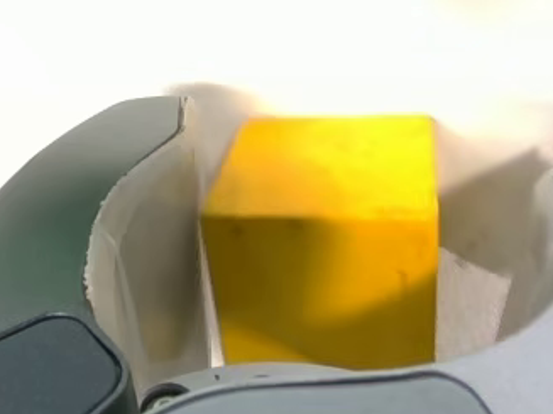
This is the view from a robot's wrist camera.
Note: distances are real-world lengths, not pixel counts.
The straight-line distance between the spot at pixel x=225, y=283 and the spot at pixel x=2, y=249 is 4.6 cm.
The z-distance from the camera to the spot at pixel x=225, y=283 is 11.8 cm.
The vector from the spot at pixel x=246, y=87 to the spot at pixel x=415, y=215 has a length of 5.3 cm.
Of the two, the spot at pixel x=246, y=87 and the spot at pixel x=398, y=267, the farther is the spot at pixel x=246, y=87.
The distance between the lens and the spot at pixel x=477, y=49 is 13.3 cm.
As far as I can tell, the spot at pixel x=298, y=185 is 12.0 cm from the camera.
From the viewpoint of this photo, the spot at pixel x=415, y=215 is 10.9 cm away.
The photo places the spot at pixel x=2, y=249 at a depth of 8.1 cm.
